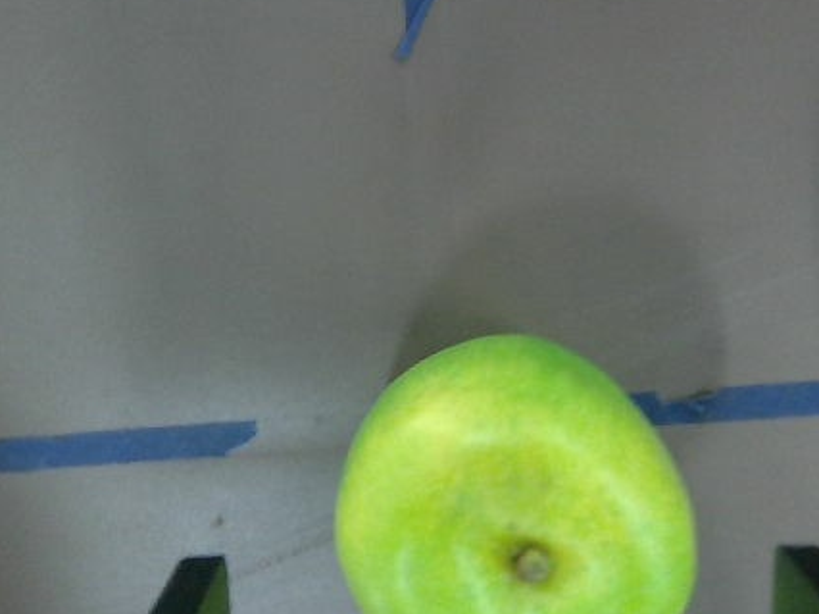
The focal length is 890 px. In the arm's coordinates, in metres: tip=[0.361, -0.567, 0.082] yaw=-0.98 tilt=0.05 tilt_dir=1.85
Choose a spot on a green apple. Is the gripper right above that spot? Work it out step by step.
Green apple: pixel (516, 518)
Spot straight below the gripper: (491, 506)
Gap right in the picture ~ 0.006 m
Gap up in the picture ~ -0.003 m
Picture right, in the arm's axes = (cos(yaw), sin(yaw)) = (cos(-0.98), sin(-0.98)) = (0.557, -0.830)
Picture up, in the arm's axes = (-sin(yaw), cos(yaw)) = (0.830, 0.557)
Move = gap right * picture right + gap up * picture up = 0.006 * (0.557, -0.830) + (-0.003) * (0.830, 0.557) = (0.001, -0.007) m
New position = tip + move = (0.361, -0.567) + (0.001, -0.007) = (0.362, -0.574) m
Length of the move = sqrt(0.001**2 + (-0.007)**2) = 0.007 m
Lined up (within 0.02 m)? 0.007 < 0.02, so yes
